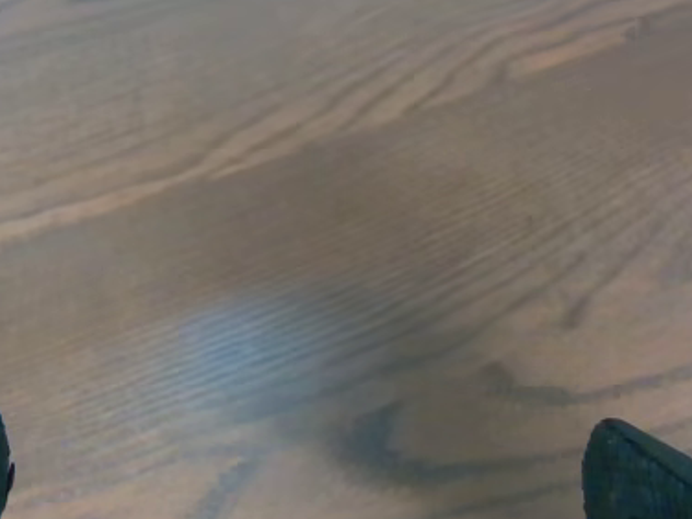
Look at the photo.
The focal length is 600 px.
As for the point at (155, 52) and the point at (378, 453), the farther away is the point at (155, 52).
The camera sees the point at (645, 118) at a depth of 40.9 cm.
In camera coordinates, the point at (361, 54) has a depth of 45.1 cm.
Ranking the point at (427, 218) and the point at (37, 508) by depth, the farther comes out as the point at (427, 218).
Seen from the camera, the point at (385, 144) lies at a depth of 40.0 cm.
